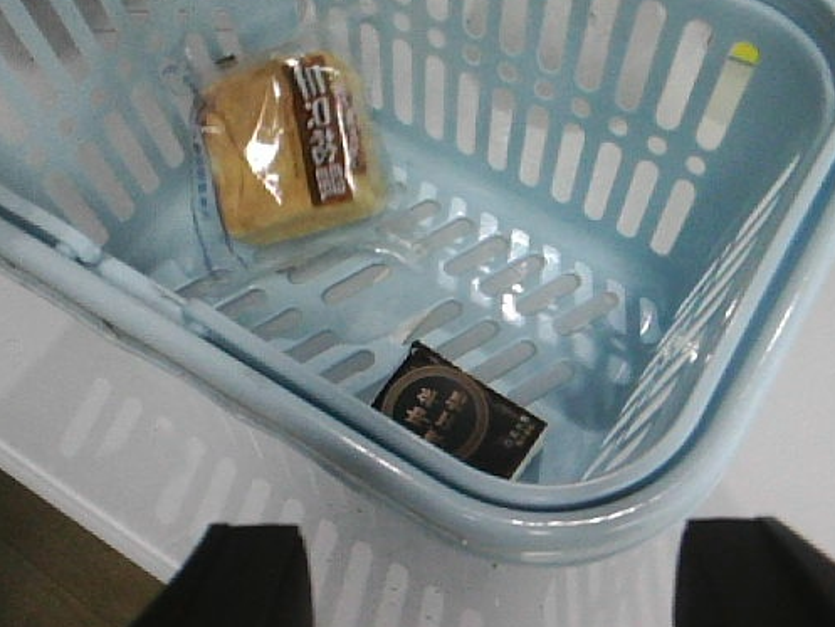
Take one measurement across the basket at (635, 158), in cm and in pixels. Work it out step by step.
Actual span ~ 21.8 cm
Opposite edges: (19, 268), (825, 268)
Span in pixels = 825 - 19 = 806 px
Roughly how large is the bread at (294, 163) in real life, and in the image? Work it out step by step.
Actual span ~ 8.4 cm
Opposite edges: (270, 59), (310, 232)
Span in pixels = sqrt((310 - 270)**2 + (232 - 59)**2) = 178 px
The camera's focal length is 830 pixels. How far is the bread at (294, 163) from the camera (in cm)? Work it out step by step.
Distance = focal length * actual span / span in pixels = 830 * 8.4 / 178 = 39.2 cm
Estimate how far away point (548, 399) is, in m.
0.402
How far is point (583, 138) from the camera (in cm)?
38.2
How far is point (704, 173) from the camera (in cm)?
35.6
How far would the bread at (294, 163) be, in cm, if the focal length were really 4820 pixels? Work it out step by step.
Distance = focal length * actual span / span in pixels = 4820 * 8.4 / 178 = 227.5 cm
